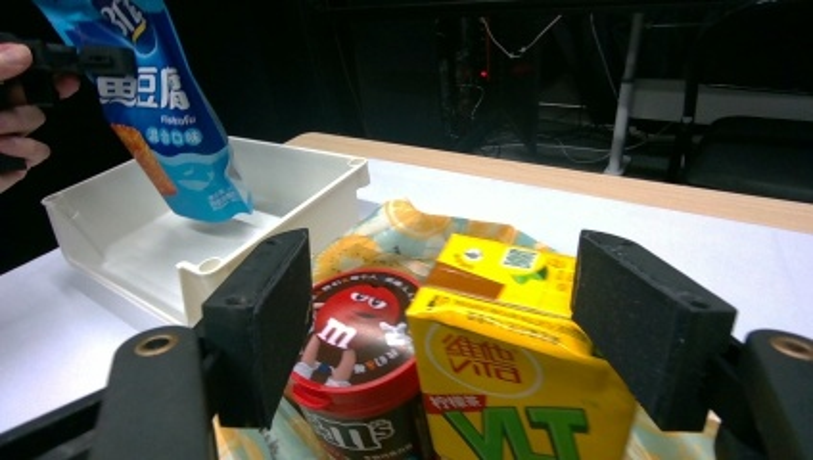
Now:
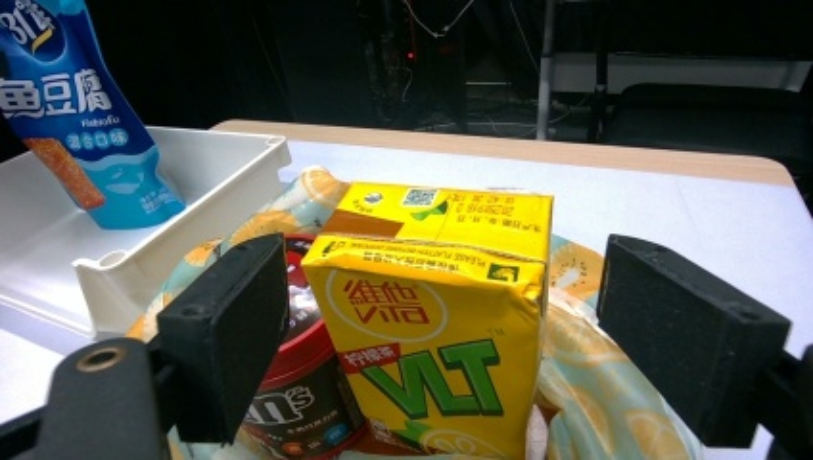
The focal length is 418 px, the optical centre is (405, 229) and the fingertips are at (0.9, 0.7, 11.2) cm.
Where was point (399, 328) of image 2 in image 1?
[490, 383]
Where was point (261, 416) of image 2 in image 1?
[343, 440]
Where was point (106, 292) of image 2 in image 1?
[200, 293]
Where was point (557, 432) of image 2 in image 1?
out of view
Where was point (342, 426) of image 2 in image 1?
[414, 458]
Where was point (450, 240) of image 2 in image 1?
[552, 310]
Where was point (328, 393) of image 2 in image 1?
[405, 427]
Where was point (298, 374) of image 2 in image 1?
[383, 408]
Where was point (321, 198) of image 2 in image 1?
[402, 227]
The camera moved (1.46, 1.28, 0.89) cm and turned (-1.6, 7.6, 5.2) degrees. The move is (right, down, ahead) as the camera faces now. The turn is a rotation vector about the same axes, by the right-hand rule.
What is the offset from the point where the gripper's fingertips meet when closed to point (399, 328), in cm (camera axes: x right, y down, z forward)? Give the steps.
Match in image 1: (490, 383)
Lens distortion: small
With the camera's turn undone = (490, 383) rotated by (1.6, -7.6, -5.2) degrees = (446, 361)
Disparity in x = 446 - 399 = 47 px
Pixels from centre = 446 - 405 = 41 px
Depth = (focal length * move right - pixels from centre * move ahead) / disparity = (418 * 1.46 - 41 * 0.89) / 47 = (610.28 - 36.49) / 47 = 573.79 / 47 = 12.2 cm
Right of the camera = (x - centre x) * depth / focal length = (399 - 405) * 12.2 / 418 = -0.2 cm
Down from the camera = (y - centre y) * depth / focal length = (328 - 229) * 12.2 / 418 = 2.9 cm
Offset = (right, down, depth) - fingertips = (-0.2, 2.9, 12.2) - (0.9, 0.7, 11.2) = (-1.1, 2.2, 1.0) cm
Would the fingertips close on that exact spot? no
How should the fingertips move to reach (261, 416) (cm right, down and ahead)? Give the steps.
Match in image 1: (343, 440)
Lens distortion: small
With the camera's turn undone = (343, 440) rotated by (1.6, -7.6, -5.2) degrees = (306, 438)
Disparity in x = 306 - 261 = 45 px
Pixels from centre = 306 - 405 = -99 px
Depth = (focal length * move right - pixels from centre * move ahead) / disparity = (418 * 1.46 - (-99) * 0.89) / 45 = (610.28 - (-88.11)) / 45 = 698.39 / 45 = 15.5 cm
Right of the camera = (x - centre x) * depth / focal length = (261 - 405) * 15.5 / 418 = -5.3 cm
Down from the camera = (y - centre y) * depth / focal length = (416 - 229) * 15.5 / 418 = 6.9 cm
Offset = (right, down, depth) - fingertips = (-5.3, 6.9, 15.5) - (0.9, 0.7, 11.2) = (-6.2, 6.2, 4.3) cm
Would the fingertips close on that exact spot? no
